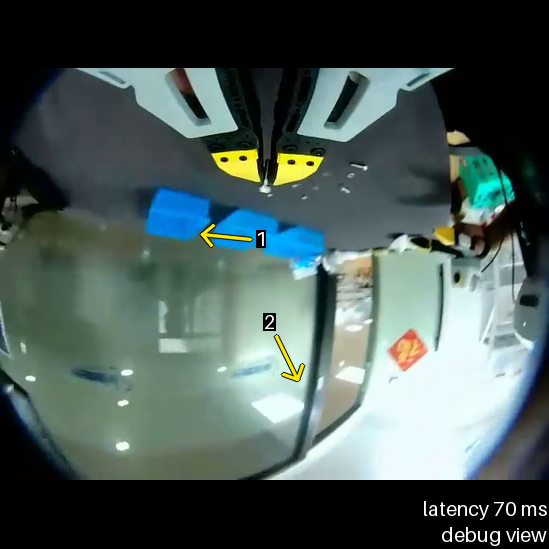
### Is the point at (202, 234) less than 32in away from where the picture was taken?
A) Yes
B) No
A)

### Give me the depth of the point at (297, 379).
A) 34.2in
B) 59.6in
A)

